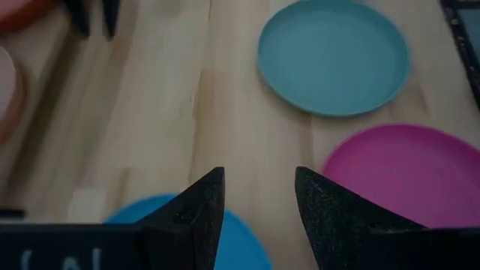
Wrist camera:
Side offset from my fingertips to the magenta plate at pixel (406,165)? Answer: Right: 16.9cm.
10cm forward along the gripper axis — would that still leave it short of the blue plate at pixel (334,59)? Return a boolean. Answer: True
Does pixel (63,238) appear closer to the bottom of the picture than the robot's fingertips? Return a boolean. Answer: True.
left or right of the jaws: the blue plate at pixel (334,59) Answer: Right.
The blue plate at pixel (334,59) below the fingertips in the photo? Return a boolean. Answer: False.
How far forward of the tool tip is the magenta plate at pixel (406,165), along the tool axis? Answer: About 14.1cm.
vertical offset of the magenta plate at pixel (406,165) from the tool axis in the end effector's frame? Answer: Down: 6.3cm.
